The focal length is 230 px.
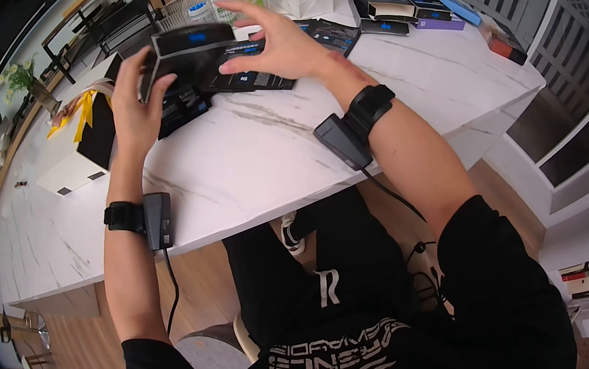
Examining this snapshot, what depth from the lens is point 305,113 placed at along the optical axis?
0.320 metres

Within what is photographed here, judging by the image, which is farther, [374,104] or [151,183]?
[151,183]

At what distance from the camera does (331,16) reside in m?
0.424

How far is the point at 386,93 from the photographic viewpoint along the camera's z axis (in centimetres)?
23.4

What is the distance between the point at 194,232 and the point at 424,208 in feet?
0.935

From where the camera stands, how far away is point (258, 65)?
0.250 meters

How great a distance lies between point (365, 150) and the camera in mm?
250

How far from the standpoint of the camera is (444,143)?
0.223 metres

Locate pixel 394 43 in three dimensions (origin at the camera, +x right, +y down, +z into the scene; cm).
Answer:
(19.5, -27.5, 36.2)

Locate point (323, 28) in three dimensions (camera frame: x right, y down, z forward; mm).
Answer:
(57, -314, 391)

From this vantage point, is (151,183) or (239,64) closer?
(239,64)

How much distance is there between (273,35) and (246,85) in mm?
136

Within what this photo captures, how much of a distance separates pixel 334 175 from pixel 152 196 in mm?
228

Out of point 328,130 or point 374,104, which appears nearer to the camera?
point 374,104

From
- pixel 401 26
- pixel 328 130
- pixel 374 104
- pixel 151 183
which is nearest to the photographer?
pixel 374 104

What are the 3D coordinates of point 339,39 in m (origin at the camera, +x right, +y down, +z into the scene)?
(0.084, -0.274, 0.374)

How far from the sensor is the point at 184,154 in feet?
1.047

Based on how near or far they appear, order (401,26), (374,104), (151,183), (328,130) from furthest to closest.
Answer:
(401,26), (151,183), (328,130), (374,104)

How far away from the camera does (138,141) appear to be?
9.56 inches

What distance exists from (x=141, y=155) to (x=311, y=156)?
22.4 centimetres

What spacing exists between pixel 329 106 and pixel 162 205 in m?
0.261

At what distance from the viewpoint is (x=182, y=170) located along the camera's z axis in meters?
0.310

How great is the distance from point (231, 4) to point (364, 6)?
317 millimetres
